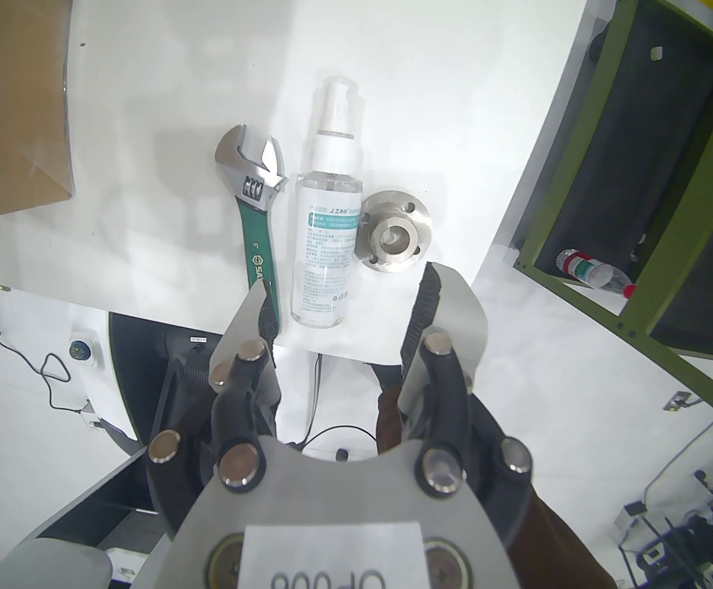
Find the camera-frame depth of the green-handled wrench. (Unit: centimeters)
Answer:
approx. 16.9 cm
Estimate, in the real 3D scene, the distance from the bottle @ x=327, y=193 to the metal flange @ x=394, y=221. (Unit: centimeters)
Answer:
approx. 4.6 cm
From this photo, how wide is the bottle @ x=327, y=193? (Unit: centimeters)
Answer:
approx. 3.6 cm
